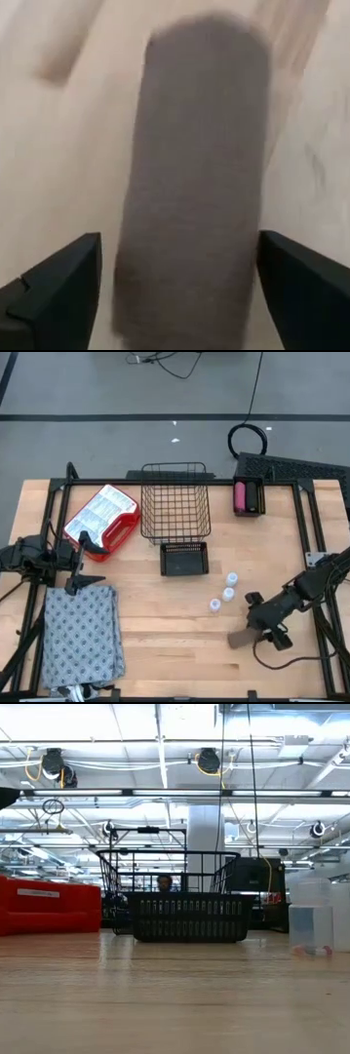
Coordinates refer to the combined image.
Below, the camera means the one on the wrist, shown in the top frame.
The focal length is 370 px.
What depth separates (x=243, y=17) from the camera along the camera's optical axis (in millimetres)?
156

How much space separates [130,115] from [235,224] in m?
0.067

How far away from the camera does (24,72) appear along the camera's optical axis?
0.564 feet

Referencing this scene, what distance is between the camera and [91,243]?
0.309ft

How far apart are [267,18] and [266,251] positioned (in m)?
0.098

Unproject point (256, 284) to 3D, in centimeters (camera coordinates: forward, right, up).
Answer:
(12.9, 2.8, -3.8)

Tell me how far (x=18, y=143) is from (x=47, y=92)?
0.090ft

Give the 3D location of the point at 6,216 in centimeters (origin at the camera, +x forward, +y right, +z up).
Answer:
(15.5, -7.4, -1.8)

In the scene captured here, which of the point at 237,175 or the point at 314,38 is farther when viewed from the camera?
the point at 314,38

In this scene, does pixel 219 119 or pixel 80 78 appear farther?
pixel 80 78

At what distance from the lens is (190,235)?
0.373 ft

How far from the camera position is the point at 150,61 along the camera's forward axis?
5.29 inches

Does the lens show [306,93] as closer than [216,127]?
No

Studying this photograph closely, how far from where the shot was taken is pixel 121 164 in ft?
0.494

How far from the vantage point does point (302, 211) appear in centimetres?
13.2

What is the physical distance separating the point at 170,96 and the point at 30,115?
0.250ft

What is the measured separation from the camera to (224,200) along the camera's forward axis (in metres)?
0.117
